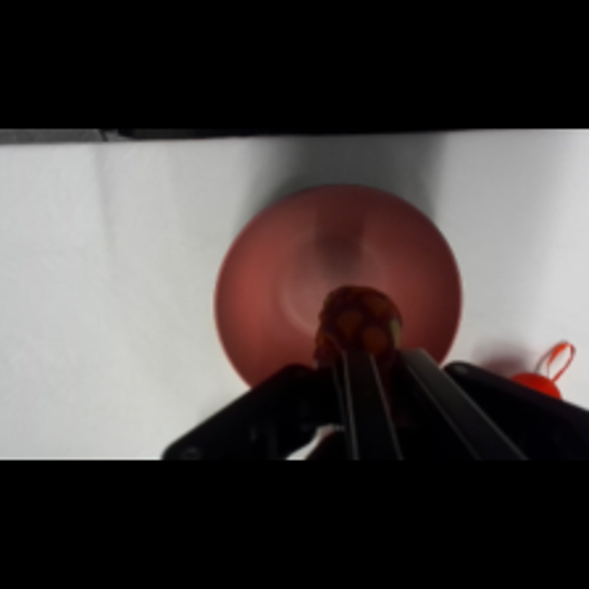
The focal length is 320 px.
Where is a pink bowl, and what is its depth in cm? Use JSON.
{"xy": [274, 282], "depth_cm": 27.8}
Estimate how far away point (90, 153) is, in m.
0.26
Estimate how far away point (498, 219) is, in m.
0.26
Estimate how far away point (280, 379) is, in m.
0.10
